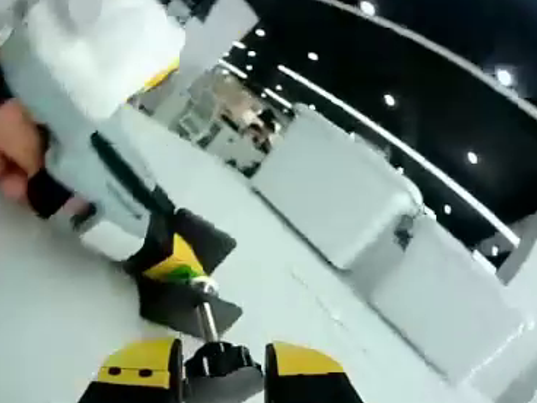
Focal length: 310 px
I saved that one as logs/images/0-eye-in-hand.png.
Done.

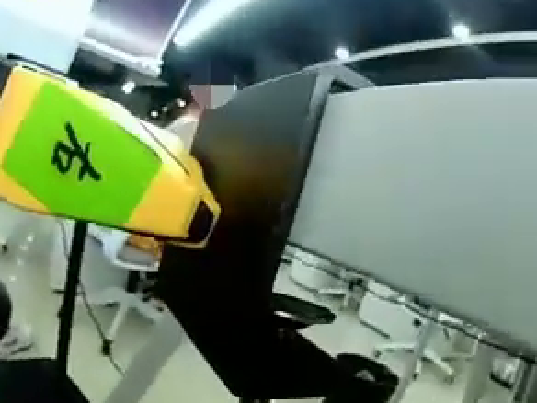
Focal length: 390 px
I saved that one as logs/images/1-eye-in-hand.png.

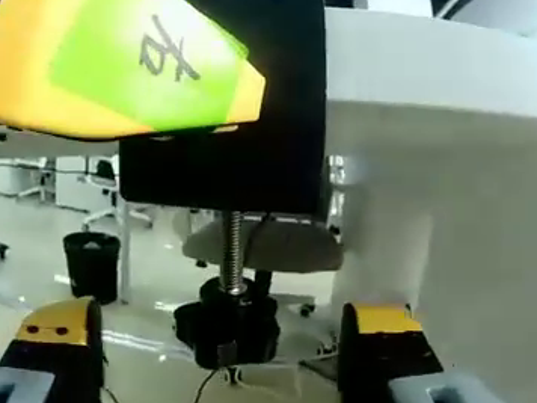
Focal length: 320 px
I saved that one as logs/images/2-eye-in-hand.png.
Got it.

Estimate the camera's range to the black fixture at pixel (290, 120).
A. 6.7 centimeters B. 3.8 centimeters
A
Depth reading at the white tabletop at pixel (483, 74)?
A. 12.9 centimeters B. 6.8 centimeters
B
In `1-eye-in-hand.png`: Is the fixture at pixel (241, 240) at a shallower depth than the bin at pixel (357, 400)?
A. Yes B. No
A
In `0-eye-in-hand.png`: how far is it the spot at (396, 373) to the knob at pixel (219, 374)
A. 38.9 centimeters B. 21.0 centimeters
A
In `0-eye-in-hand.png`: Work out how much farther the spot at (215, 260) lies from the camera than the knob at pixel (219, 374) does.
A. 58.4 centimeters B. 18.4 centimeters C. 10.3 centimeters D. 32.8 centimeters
C
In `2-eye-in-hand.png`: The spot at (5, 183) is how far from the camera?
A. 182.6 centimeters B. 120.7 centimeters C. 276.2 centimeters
C
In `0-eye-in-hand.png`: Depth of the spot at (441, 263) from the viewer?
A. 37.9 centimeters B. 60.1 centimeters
B
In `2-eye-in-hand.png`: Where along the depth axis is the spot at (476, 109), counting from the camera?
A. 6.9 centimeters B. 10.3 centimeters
A
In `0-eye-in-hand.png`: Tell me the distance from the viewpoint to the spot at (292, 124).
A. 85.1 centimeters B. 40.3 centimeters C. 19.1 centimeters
A
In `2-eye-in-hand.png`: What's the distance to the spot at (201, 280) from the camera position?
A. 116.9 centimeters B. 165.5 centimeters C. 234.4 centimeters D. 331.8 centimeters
B
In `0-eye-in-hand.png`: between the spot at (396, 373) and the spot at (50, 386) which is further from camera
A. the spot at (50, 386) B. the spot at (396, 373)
B
